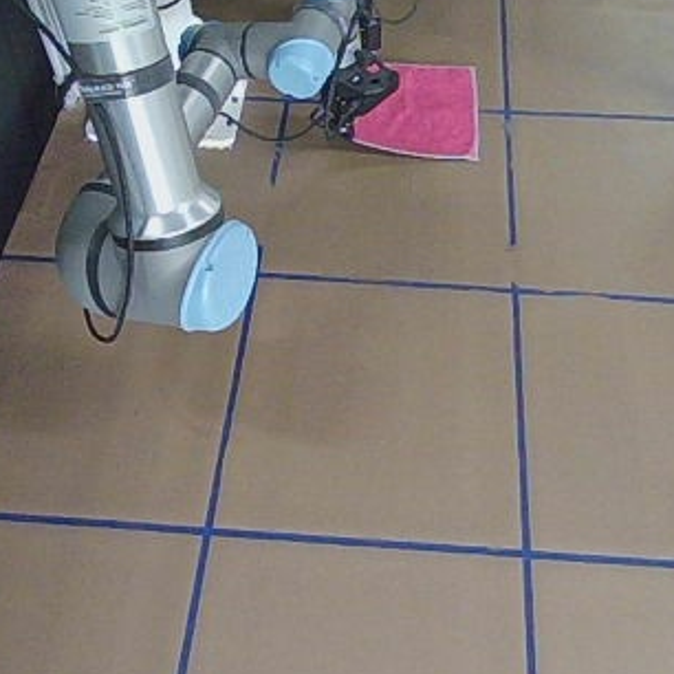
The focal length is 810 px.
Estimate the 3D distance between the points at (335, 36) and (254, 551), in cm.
66.9
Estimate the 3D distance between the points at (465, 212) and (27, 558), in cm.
80.9
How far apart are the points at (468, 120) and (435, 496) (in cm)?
70.5
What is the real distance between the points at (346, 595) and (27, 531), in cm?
40.8
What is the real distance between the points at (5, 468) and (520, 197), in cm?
87.5
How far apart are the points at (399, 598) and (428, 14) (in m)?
1.140
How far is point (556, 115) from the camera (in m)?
1.458
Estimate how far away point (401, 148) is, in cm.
140.3
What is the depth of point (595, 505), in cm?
104.0
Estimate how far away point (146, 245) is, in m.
0.786
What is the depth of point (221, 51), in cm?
108.2
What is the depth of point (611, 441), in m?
1.093
